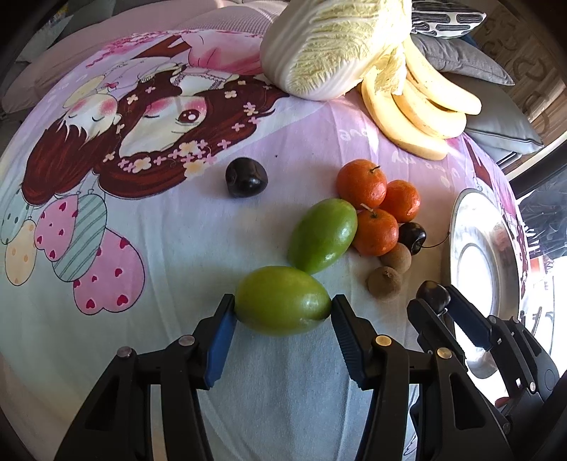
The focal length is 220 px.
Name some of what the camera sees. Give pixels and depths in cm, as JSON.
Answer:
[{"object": "cartoon-print sheet", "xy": [177, 248], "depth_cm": 13.1}, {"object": "green fruit", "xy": [282, 301], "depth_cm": 10.0}]

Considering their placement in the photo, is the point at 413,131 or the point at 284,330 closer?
the point at 284,330

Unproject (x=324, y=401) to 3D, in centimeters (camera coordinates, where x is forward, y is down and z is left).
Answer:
(12.0, 10.9, -2.9)

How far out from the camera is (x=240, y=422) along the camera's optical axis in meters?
0.105

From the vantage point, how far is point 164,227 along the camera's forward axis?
5.21 inches

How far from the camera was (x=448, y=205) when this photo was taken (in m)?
0.202

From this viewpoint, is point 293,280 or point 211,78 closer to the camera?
point 293,280

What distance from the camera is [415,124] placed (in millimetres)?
193

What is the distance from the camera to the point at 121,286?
11.4cm

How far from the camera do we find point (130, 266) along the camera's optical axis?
0.390 feet

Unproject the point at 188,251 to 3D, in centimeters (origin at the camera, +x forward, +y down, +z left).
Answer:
(13.2, 0.5, 6.1)

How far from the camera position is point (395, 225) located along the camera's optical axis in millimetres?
144

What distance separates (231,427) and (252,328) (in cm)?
7.9

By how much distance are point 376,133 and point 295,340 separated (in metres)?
0.226

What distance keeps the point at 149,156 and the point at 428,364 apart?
0.731 ft

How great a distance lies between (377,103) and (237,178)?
17.5 centimetres

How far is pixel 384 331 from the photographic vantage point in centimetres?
14.4

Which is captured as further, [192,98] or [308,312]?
[192,98]
